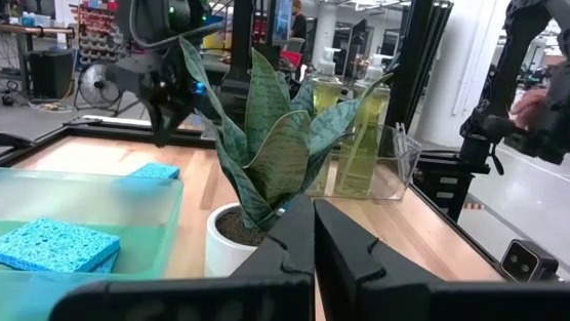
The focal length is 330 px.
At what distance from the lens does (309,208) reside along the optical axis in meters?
0.093

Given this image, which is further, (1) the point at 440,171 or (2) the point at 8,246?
(1) the point at 440,171

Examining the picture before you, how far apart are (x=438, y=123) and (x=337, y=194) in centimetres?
338.3

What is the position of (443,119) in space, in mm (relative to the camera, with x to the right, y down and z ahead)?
(1656, -430, 3443)

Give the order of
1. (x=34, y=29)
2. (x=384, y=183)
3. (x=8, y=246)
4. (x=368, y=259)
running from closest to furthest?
(x=368, y=259)
(x=8, y=246)
(x=384, y=183)
(x=34, y=29)

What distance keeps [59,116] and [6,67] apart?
141.2cm

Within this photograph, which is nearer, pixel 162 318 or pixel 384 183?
pixel 162 318

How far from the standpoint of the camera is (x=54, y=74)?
3.080 m

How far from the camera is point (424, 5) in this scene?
67.4 cm

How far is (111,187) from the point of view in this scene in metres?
0.365

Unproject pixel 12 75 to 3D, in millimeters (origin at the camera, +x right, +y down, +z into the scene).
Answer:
(-2739, -857, 3292)

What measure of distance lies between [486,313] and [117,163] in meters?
0.509

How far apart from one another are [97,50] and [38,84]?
0.638 meters

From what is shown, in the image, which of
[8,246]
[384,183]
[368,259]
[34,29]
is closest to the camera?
[368,259]

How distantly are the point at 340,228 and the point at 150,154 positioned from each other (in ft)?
1.616

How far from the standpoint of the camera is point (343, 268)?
6.9cm

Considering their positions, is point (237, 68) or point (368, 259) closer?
point (368, 259)

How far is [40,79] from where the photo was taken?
308.5 cm

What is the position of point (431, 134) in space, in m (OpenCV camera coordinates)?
(1.575, -0.278, 3.558)

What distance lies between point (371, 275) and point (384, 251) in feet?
0.036

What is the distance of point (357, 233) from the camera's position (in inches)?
3.08

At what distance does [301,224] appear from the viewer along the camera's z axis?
0.273ft

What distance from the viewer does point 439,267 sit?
36.0 centimetres
